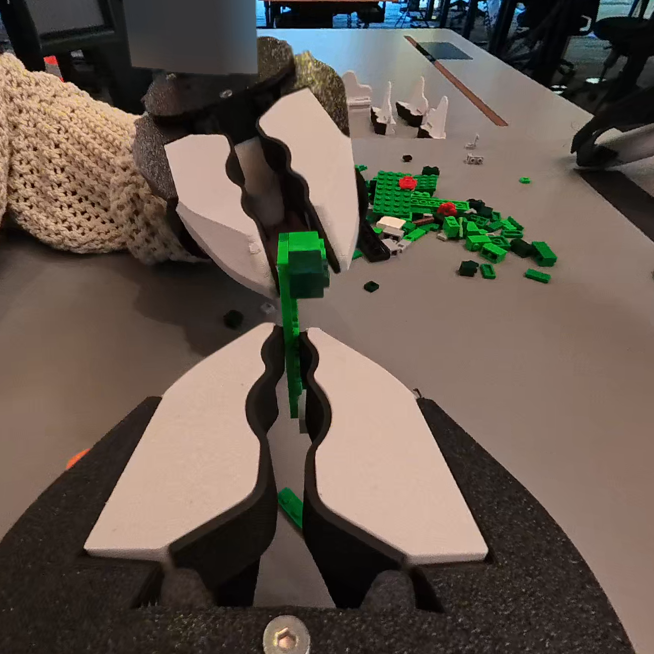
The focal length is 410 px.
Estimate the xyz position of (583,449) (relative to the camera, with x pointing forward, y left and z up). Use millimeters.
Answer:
(208, -125, -62)

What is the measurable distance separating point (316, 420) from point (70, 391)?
0.181m

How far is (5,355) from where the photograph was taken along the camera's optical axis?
228 mm

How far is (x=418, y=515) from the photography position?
0.223 ft

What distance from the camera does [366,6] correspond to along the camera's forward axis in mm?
2534

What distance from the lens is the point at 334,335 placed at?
26.1 cm

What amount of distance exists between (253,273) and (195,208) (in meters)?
0.037

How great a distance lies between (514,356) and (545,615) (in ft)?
0.714

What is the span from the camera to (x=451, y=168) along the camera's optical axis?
48.0cm

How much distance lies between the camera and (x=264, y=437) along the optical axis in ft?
0.377

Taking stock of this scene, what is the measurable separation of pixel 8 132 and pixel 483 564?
15.38 inches

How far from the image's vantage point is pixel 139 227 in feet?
0.954

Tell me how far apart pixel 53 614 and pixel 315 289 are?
0.310 ft

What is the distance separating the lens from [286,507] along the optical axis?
0.555 feet

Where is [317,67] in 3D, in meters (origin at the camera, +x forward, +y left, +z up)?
(0.191, 0.006, 0.114)

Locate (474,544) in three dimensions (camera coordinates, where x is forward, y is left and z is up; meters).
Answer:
(0.064, -0.023, -0.035)

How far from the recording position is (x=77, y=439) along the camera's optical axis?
189 millimetres
